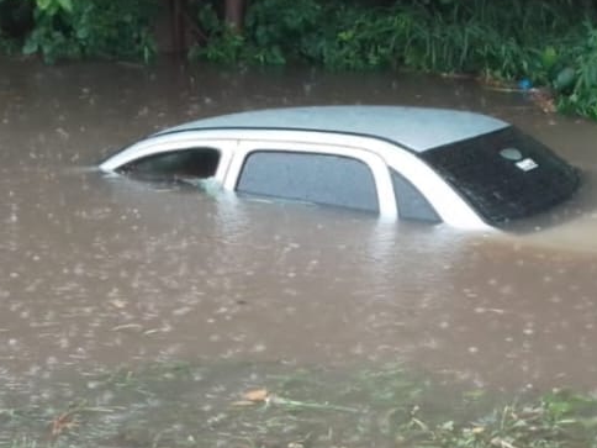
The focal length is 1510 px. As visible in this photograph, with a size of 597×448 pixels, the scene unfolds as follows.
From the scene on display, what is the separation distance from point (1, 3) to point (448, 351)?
12.1m

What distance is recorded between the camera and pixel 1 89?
52.5ft

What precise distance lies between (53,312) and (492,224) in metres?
2.69

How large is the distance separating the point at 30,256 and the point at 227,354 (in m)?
2.19

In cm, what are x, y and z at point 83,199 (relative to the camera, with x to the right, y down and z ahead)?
(-152, -17, 1089)

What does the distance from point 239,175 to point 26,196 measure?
181cm

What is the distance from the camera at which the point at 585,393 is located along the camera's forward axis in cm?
736

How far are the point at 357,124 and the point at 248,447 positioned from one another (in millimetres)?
3577

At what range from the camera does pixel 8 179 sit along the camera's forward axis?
38.5 feet

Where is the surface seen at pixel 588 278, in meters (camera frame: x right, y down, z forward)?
(1.72, 0.32, 8.88)

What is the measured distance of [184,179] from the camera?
34.9ft

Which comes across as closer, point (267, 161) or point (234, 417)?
point (234, 417)

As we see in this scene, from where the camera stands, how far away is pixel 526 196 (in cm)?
963

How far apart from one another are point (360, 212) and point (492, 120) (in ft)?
4.12

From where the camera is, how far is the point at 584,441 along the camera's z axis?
22.1 feet

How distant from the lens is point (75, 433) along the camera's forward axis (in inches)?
276

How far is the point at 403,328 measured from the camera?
820 centimetres

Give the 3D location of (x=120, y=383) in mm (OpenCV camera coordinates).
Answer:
(-896, 805, 7681)

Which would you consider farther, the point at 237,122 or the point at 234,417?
the point at 237,122

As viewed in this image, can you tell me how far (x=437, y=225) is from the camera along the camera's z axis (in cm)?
934
